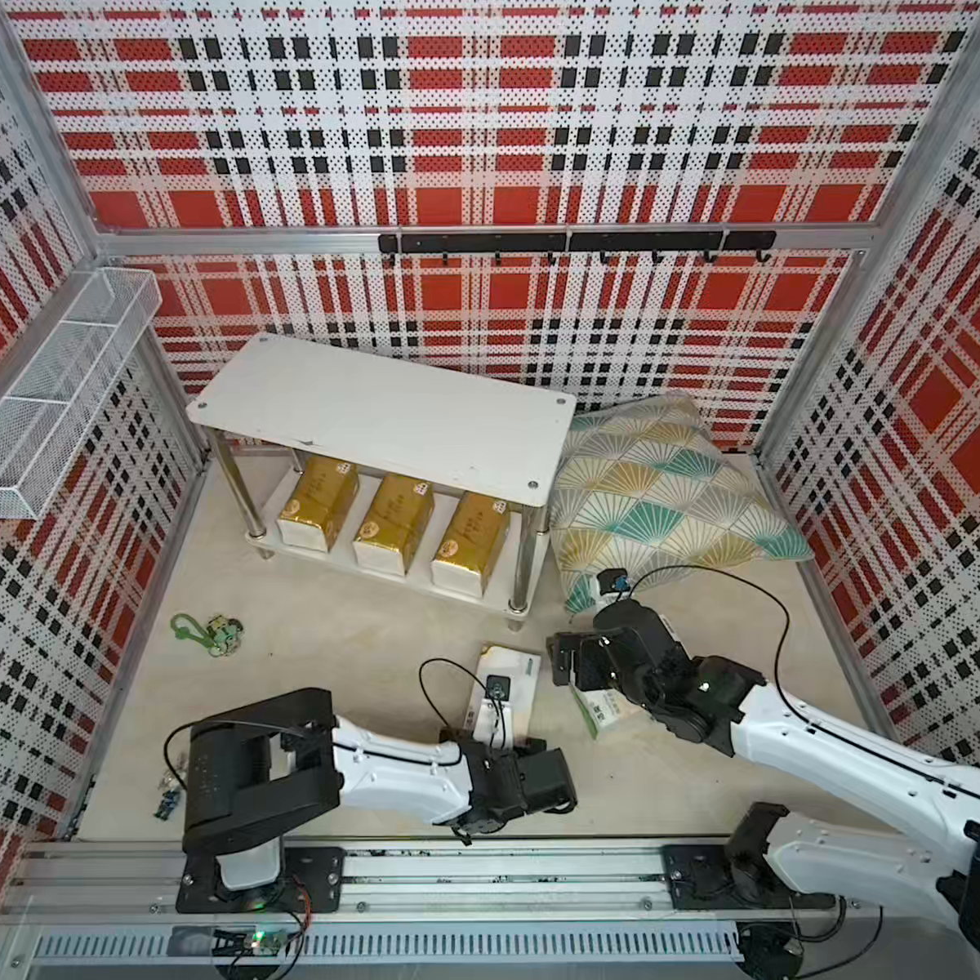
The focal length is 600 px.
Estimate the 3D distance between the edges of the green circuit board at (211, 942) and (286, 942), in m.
0.12
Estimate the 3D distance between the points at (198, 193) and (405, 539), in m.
0.59
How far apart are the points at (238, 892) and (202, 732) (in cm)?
26.6
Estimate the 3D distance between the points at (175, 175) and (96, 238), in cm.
15.8
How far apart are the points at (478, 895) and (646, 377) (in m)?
0.92
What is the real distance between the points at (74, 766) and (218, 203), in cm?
85.8
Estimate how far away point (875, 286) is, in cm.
95.5
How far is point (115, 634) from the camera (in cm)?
98.8
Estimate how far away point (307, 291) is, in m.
1.01
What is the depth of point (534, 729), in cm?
86.3
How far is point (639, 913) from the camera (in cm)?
73.0
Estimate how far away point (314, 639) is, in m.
0.97
